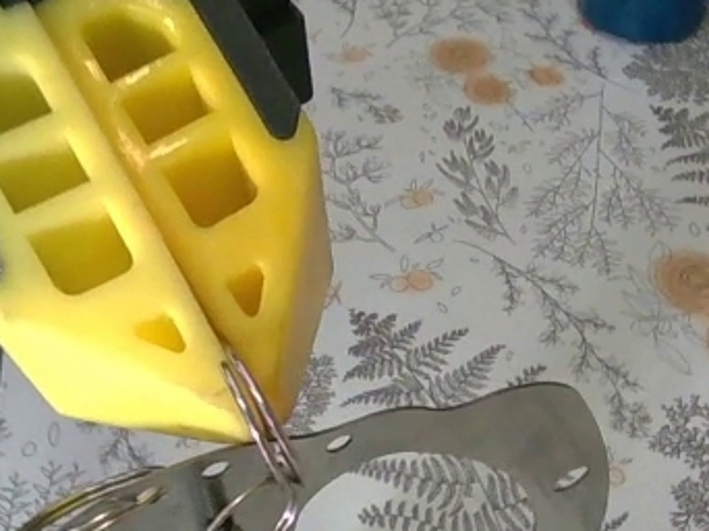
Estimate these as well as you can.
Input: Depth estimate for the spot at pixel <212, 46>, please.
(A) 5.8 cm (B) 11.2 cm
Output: (B)
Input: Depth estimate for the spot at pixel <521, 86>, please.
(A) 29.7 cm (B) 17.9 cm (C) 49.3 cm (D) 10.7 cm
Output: (C)
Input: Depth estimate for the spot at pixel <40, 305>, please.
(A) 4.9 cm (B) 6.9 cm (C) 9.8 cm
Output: (C)
